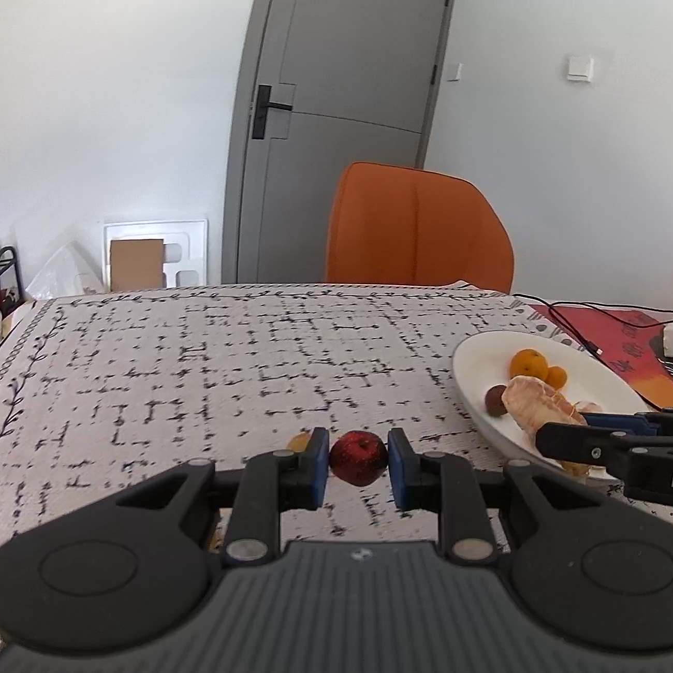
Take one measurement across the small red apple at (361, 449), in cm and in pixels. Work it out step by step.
Physical span ≈ 1.9 cm
Opposite edges: (347, 482), (370, 432)
Span in pixels = √((370 - 347)² + (482 - 432)²) = 55 px
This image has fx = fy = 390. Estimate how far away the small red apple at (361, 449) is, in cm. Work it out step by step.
Distance = focal length · physical span / span in pixels = 390 · 1.9 / 55 = 13.5 cm
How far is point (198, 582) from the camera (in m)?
0.05
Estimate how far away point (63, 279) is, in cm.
114.7
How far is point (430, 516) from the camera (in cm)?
21.6
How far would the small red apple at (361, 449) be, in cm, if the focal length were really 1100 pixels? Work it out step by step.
Distance = focal length · physical span / span in pixels = 1100 · 1.9 / 55 = 38.0 cm
